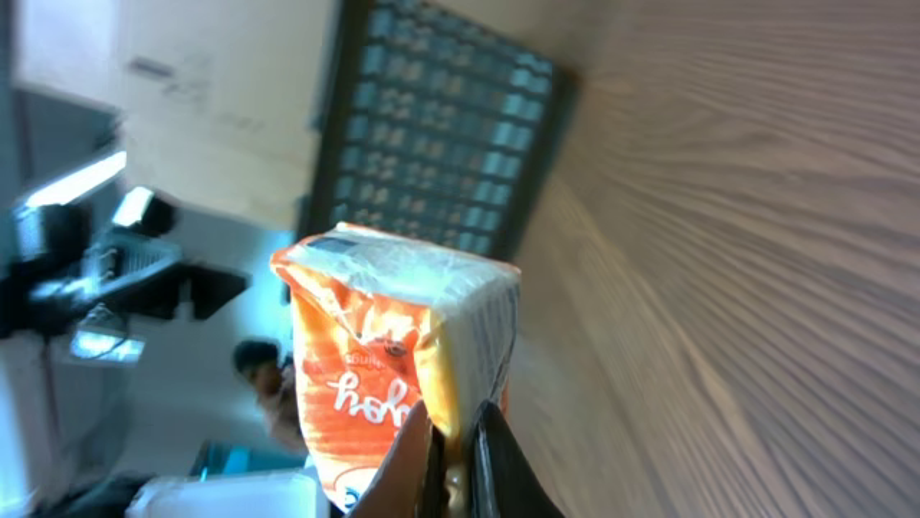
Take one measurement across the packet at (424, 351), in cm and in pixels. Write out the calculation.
Real span: about 5.0 cm
Edges: (296, 375), (515, 335)
Span in pixels = sqrt((515 - 296)^2 + (375 - 335)^2) = 223 px
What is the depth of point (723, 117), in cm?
29.9
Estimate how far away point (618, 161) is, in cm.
41.8
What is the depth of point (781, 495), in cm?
19.8
